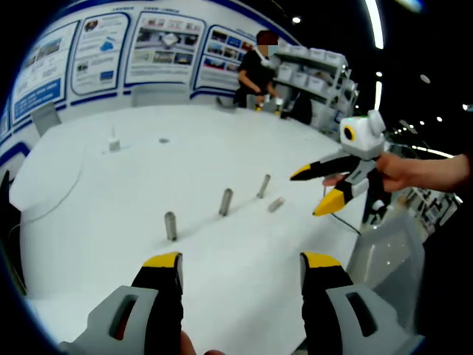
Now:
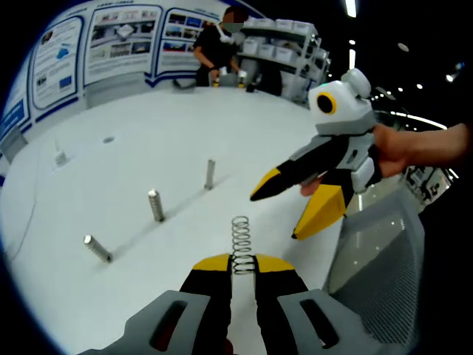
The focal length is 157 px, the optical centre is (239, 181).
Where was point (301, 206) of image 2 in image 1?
[327, 221]
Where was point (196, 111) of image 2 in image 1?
[241, 131]
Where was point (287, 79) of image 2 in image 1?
[317, 109]
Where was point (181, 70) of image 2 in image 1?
[218, 87]
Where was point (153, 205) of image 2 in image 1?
[225, 199]
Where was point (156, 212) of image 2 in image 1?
[224, 207]
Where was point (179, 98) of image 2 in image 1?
[224, 116]
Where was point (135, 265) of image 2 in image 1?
[200, 246]
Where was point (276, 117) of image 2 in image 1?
[308, 146]
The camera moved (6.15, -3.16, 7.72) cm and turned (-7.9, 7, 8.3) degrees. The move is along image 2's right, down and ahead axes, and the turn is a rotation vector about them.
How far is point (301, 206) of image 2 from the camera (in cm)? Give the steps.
In image 1: (327, 221)
Lens distortion: too large to triangulate
Depth ≈ 30.1 cm
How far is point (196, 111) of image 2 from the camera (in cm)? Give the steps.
In image 1: (241, 131)
Lens distortion: too large to triangulate
Depth ≈ 59.8 cm
